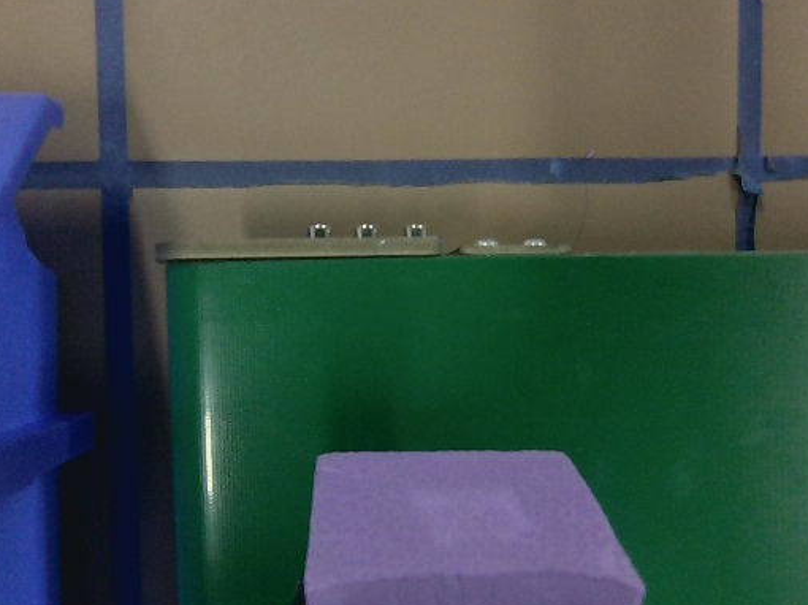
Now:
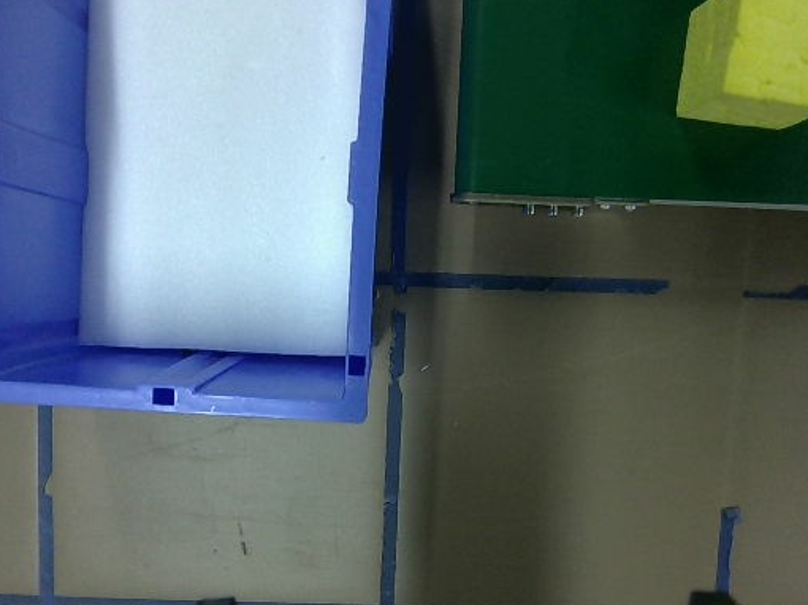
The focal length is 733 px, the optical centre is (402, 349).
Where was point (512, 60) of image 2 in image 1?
[276, 501]
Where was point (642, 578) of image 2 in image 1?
out of view
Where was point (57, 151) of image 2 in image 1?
out of view
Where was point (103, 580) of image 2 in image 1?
out of view
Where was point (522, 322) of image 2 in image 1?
out of view
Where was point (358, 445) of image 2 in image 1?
out of view
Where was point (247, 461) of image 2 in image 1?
out of view
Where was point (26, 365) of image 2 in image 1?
out of view
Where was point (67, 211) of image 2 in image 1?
out of view
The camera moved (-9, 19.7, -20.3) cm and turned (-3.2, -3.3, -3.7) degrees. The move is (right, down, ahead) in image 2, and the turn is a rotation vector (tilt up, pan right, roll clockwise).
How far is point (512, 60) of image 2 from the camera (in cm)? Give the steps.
Match in image 1: (276, 501)
Lens distortion: small
With the camera's turn undone = (276, 501) rotated by (3.2, 3.3, 3.7) degrees = (312, 451)
Parallax in y = 451 - 60 = 391 px
Pixels from centre = 451 - 349 = 102 px
Depth = (focal length * move down - pixels from centre * move ahead) / parallax = (733 * 19.7 - 102 * (-20.3)) / 391 = (14440.1 - (-2070.6)) / 391 = 16510.7 / 391 = 42.2 cm
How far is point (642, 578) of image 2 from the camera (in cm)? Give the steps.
Match in image 1: out of view, so can't triangulate
Estimated depth ≈ 52.9 cm
